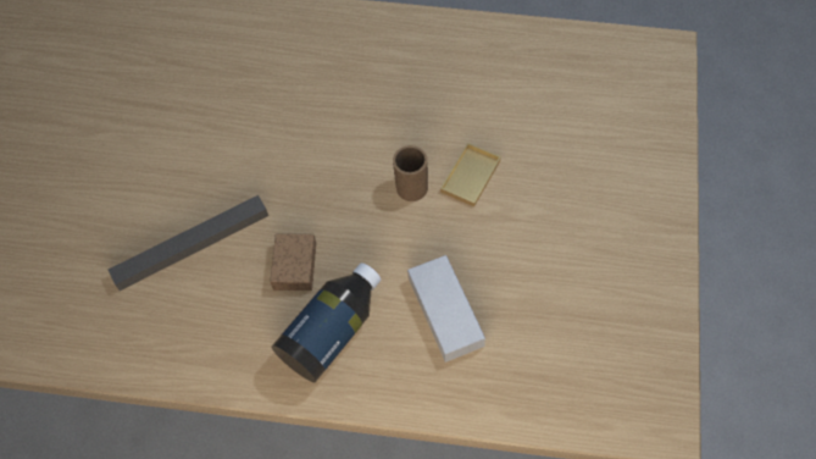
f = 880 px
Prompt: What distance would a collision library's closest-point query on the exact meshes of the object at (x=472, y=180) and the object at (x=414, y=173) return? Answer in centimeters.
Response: Around 1.5 centimetres

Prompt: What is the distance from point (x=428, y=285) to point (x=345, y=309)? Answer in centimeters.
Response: Around 10.0 centimetres

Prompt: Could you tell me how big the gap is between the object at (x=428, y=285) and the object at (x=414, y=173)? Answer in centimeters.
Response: Around 9.1 centimetres

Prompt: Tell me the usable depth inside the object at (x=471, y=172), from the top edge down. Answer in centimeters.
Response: Around 0.8 centimetres

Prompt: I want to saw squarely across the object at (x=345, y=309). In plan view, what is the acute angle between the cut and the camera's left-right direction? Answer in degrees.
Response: Around 41 deg

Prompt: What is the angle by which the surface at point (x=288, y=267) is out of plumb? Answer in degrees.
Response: Around 90 deg

